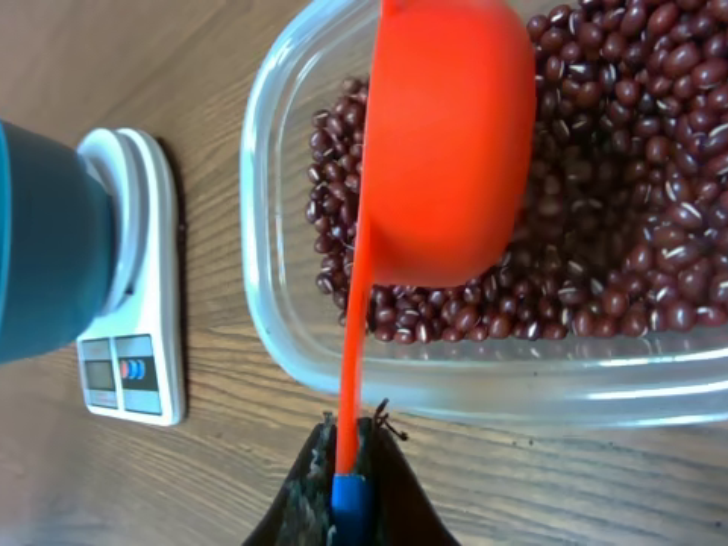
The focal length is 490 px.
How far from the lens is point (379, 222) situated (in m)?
0.090

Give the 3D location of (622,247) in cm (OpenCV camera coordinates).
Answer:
(6.7, -0.6, 12.7)

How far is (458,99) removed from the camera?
0.279 ft

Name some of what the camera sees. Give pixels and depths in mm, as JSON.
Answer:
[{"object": "orange-red scoop", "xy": [445, 138], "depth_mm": 85}, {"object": "bowl", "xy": [28, 244], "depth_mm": 275}]

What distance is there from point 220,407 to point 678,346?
25.8 cm

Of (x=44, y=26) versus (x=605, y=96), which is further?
(x=44, y=26)

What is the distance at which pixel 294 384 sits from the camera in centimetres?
25.7

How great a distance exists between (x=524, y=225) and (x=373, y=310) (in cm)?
5.6

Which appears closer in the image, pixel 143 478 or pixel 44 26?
pixel 143 478

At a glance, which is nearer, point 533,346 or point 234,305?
point 533,346

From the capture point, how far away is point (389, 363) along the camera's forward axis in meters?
0.130

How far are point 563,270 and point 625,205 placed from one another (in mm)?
23

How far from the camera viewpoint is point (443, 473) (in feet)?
0.635

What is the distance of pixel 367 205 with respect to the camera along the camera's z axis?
0.292 feet

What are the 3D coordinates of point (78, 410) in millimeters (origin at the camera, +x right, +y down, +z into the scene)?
(-278, 134, 478)

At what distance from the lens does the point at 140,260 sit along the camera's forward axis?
33.5cm

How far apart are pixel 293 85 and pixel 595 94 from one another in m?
0.091

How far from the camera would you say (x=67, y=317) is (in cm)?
31.1
